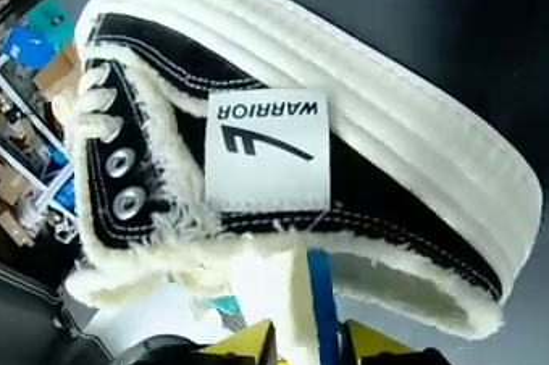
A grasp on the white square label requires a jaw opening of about 3.5 cm.
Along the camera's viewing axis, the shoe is 8.8 cm out.
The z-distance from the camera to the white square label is 9.2 cm.
